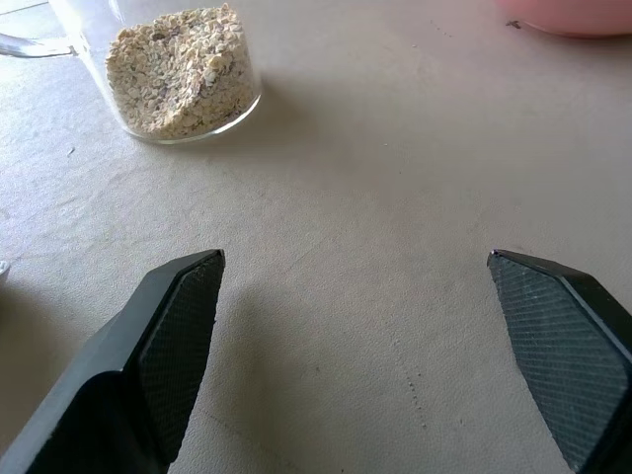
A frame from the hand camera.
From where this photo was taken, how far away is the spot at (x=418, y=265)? About 4.6 inches
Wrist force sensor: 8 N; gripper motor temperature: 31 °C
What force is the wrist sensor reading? 8 N
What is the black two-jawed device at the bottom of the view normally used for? It is used for gripping and picking up objects.
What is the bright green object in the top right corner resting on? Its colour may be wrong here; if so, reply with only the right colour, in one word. Pink
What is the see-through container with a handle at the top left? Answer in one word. Mug
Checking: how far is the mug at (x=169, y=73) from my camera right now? About 6.1 inches
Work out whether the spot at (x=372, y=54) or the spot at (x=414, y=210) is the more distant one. The spot at (x=372, y=54)
